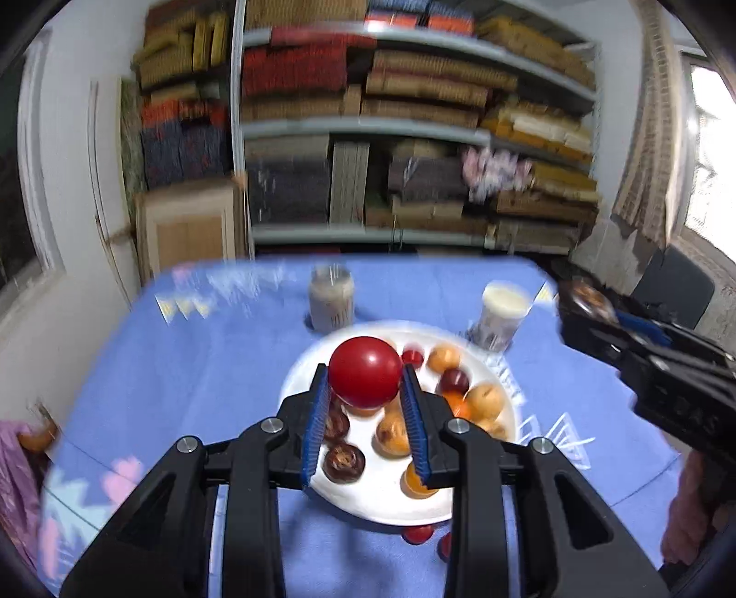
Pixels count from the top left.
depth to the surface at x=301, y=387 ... 29.7 cm
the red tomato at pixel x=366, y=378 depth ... 10.4 cm
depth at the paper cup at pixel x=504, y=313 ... 33.7 cm
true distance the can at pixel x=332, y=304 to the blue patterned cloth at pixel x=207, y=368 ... 19.6 cm
